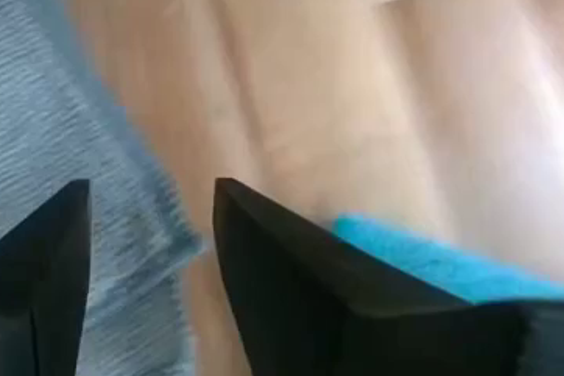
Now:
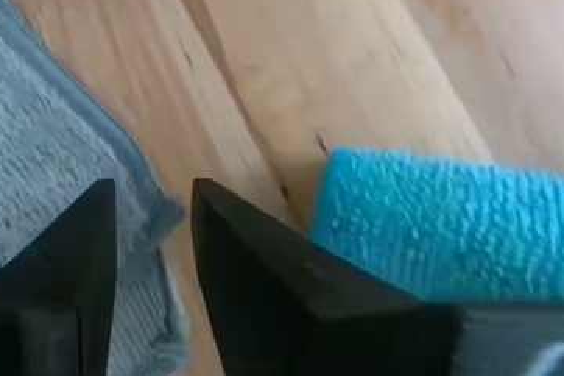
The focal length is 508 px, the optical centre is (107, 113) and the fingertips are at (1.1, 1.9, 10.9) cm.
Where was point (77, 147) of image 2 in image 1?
[104, 166]
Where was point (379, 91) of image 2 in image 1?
[374, 170]
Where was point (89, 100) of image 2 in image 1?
[124, 125]
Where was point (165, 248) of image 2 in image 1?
[182, 273]
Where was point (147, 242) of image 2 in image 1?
[160, 266]
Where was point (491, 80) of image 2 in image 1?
[465, 179]
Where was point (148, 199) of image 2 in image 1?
[171, 227]
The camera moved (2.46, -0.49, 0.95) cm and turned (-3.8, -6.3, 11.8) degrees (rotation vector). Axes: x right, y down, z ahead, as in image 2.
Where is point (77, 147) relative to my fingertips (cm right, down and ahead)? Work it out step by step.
Match in image 1: (104, 166)
Lens distortion: small
Corrected for the turn = (104, 166) rotated by (3.8, 6.3, -11.8) degrees = (167, 126)
Disparity in x = 167 - 77 = 90 px
Pixels from centre = 167 - 107 = 60 px
Depth = (focal length × move right - pixels from centre × move ahead) / disparity = (508 × 2.46 - 60 × 0.95) / 90 = (1249.68 - 57) / 90 = 1192.68 / 90 = 13.3 cm
Right of the camera = (x - centre x) × depth / focal length = (77 - 107) × 13.3 / 508 = -0.8 cm
Down from the camera = (y - centre y) × depth / focal length = (147 - 113) × 13.3 / 508 = 0.9 cm
From the fingertips = (right, down, depth) - fingertips = (-0.8, 0.9, 13.3) - (1.1, 1.9, 10.9) = (-1.9, -1.0, 2.4) cm
Between the fingers? no
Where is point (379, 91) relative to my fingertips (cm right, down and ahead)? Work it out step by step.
Match in image 1: (374, 170)
Lens distortion: small
Corrected for the turn = (374, 170) rotated by (3.8, 6.3, -11.8) degrees = (452, 74)
Disparity in x = 452 - 379 = 73 px
Pixels from centre = 452 - 107 = 345 px
Depth = (focal length × move right - pixels from centre × move ahead) / disparity = (508 × 2.46 - 345 × 0.95) / 73 = (1249.68 - 327.75) / 73 = 921.93 / 73 = 12.6 cm
Right of the camera = (x - centre x) × depth / focal length = (379 - 107) × 12.6 / 508 = 6.7 cm
Down from the camera = (y - centre y) × depth / focal length = (91 - 113) × 12.6 / 508 = -0.5 cm
From the fingertips = (right, down, depth) - fingertips = (6.7, -0.5, 12.6) - (1.1, 1.9, 10.9) = (5.6, -2.4, 1.7) cm
Between the fingers? no
